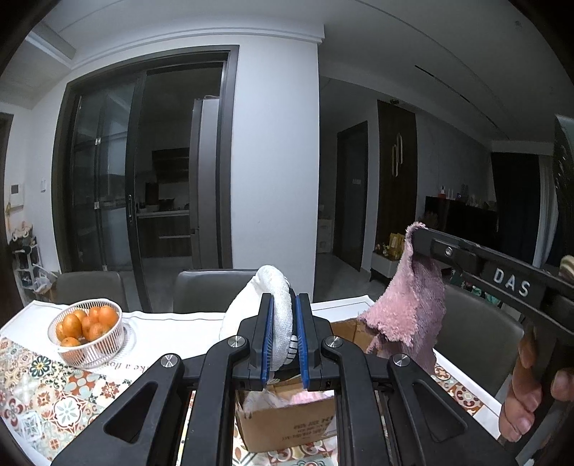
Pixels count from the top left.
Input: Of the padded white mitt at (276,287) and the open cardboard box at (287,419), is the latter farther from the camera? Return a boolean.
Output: true
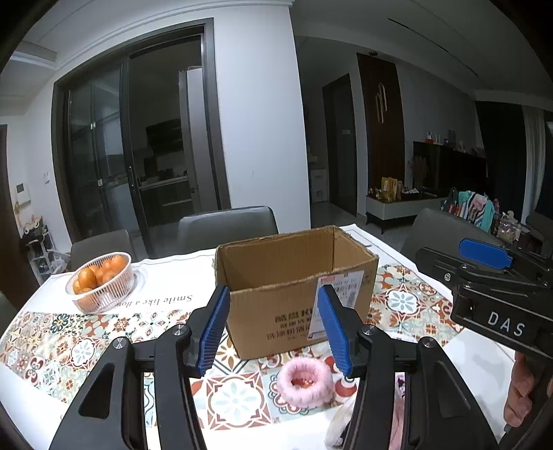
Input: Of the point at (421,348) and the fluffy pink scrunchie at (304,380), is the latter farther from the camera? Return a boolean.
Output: true
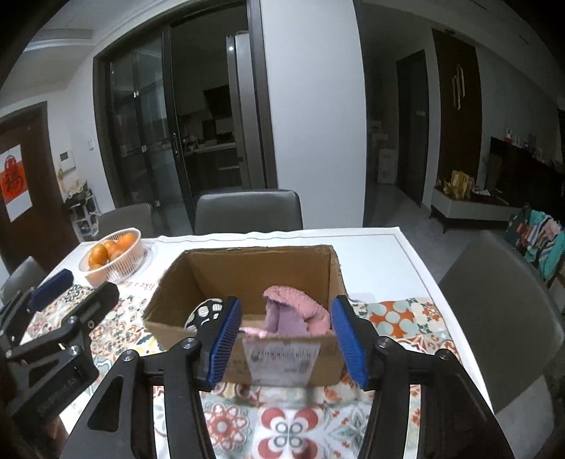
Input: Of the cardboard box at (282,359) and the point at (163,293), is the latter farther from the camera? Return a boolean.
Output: true
